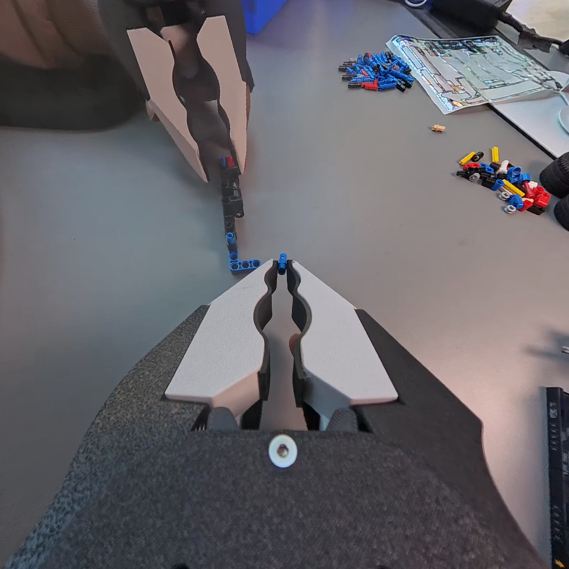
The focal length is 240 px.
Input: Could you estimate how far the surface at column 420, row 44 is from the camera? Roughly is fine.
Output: 34 cm
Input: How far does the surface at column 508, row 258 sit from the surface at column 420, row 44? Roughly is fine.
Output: 35 cm
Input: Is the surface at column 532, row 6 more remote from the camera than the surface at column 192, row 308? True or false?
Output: True
